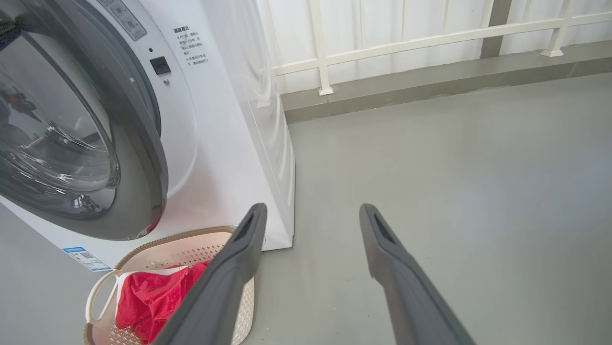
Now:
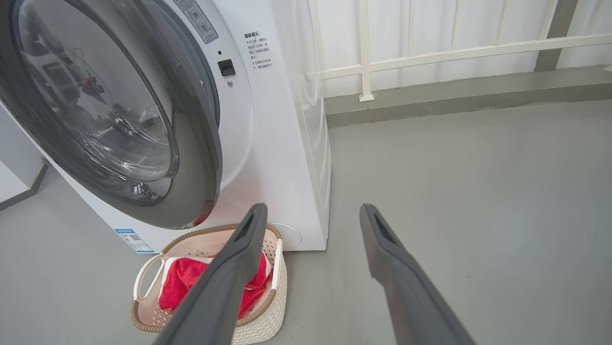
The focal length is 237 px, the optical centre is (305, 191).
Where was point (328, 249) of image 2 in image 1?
[295, 247]
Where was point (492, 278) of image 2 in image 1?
[449, 257]
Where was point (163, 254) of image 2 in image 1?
[117, 270]
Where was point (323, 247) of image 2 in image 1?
[288, 244]
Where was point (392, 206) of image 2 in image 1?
[355, 197]
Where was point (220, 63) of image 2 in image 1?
[152, 61]
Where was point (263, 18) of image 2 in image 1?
[192, 12]
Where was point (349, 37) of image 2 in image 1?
[304, 30]
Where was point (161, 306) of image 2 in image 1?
[119, 326]
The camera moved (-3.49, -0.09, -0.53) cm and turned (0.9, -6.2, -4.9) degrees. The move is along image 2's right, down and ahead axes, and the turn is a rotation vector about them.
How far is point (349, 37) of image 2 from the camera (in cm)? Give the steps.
In image 1: (304, 30)
Lens distortion: small
Corrected for the turn = (304, 30) rotated by (-0.9, 6.2, 4.9) degrees = (343, 36)
Shift in x = 343 - 349 = -6 px, too small to triangulate
Depth by eye ≈ 117.4 cm
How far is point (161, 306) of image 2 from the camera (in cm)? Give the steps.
In image 1: (119, 326)
Lens distortion: too large to triangulate
Depth by eye ≈ 48.5 cm
